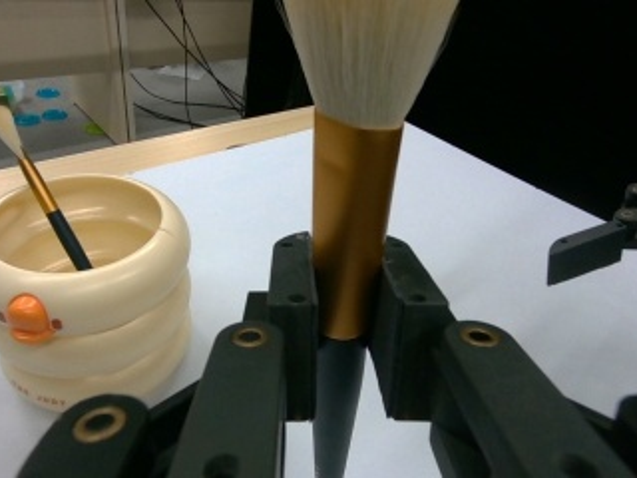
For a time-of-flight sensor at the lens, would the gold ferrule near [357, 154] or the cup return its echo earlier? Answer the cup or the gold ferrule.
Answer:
the gold ferrule
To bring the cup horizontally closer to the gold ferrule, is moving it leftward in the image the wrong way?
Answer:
yes
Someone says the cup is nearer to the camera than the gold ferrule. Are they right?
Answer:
no
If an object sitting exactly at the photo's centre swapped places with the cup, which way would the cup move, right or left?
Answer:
right
